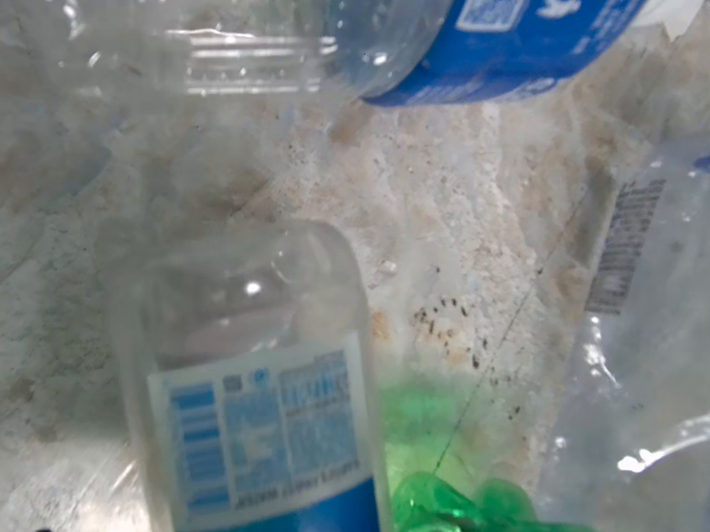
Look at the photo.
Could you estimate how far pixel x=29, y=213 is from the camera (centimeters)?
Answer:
10.0 centimeters
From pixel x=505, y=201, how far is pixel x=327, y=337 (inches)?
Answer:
4.2 inches
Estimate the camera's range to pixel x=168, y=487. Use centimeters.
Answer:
7.4 centimeters
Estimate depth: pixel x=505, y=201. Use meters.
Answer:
0.173 meters
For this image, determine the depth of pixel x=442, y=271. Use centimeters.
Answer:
16.2 centimeters
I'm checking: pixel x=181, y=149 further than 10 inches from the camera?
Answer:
No
